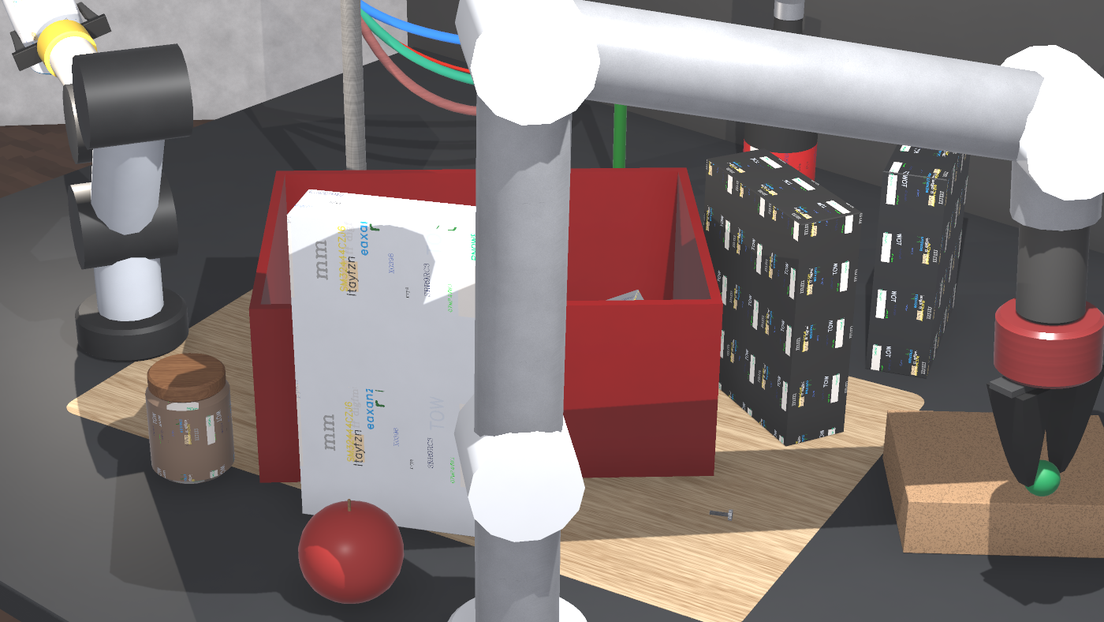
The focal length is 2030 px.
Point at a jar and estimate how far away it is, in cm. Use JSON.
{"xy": [189, 418], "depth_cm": 174.4}
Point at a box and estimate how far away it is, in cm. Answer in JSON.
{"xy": [915, 257], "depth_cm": 191.6}
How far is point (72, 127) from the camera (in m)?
2.082
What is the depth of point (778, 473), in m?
1.806
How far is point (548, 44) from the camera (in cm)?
128.5
